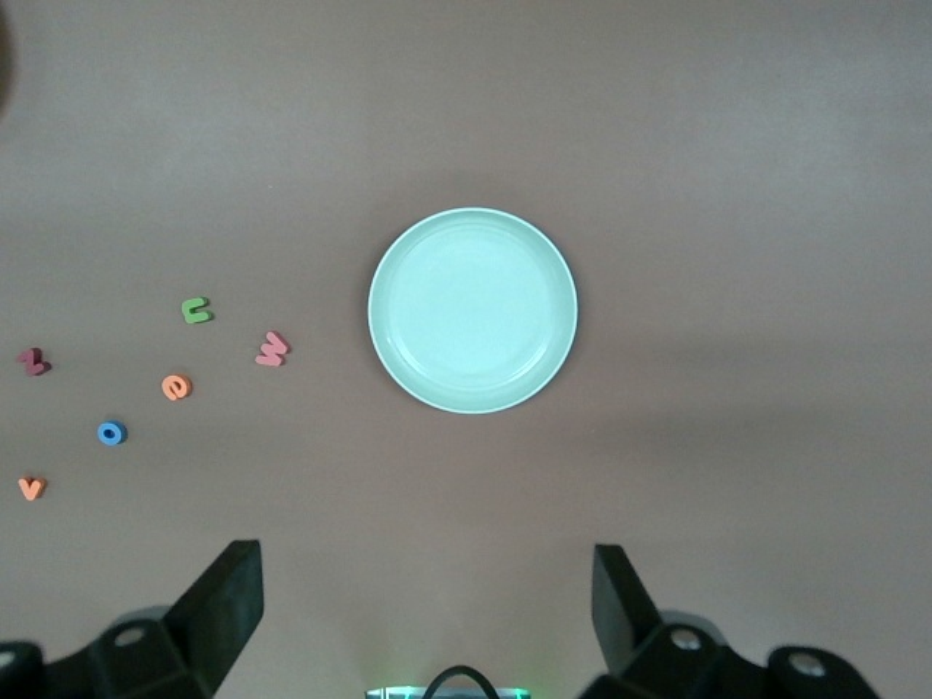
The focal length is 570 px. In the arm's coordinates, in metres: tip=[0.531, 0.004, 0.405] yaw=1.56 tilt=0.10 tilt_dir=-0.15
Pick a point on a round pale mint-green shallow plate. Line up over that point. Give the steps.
Round pale mint-green shallow plate: at (474, 291)
Going straight down, the gripper lands at: (459, 326)
Gap right in the picture ≈ 0.015 m
Gap up in the picture ≈ 0.034 m
Picture right, in the arm's axes = (cos(yaw), sin(yaw)) = (cos(1.56), sin(1.56)) = (0.011, 1.000)
Picture up, in the arm's axes = (-sin(yaw), cos(yaw)) = (-1.000, 0.011)
Move = gap right × picture right + gap up × picture up = 0.015 × (0.011, 1.000) + 0.034 × (-1.000, 0.011) = (-0.034, 0.015) m
Goal = tip + move = (0.531, 0.004) + (-0.034, 0.015) = (0.497, 0.019) m
Length of the move = √((-0.034)² + 0.015²) = 0.037 m
Already lined up (within 0.02 m)? 0.037 ≥ 0.02, so no
